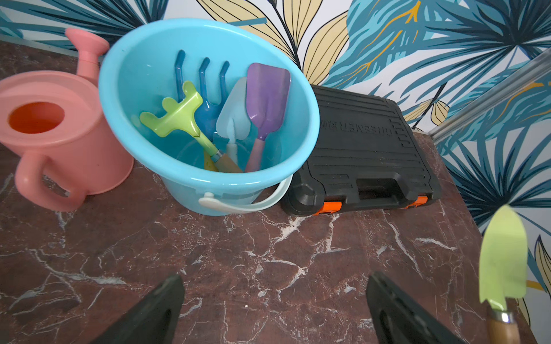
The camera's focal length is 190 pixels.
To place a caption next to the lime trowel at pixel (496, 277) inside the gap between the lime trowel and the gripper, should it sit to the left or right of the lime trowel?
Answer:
Left
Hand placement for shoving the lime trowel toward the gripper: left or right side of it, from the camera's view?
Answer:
Right
